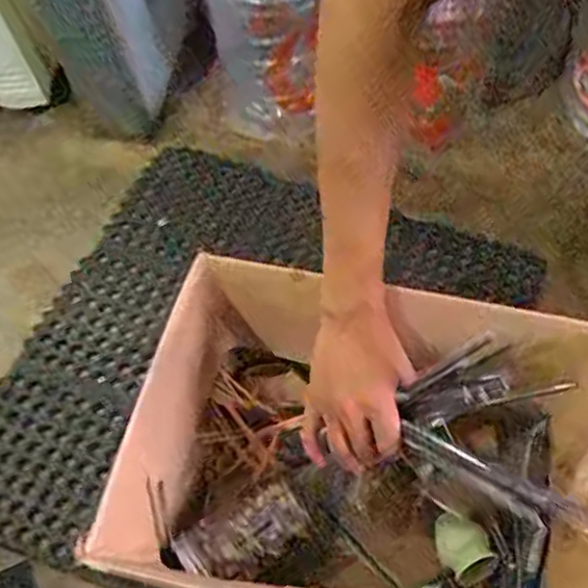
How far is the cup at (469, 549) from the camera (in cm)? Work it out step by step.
Edges: (465, 517), (465, 586)
Actual span ≈ 7.2 cm
Span in pixels = 586 - 517 = 69 px
Focal length ≈ 650 px
Depth = focal length * actual span / span in pixels = 650 * 7.2 / 69 = 67.8 cm
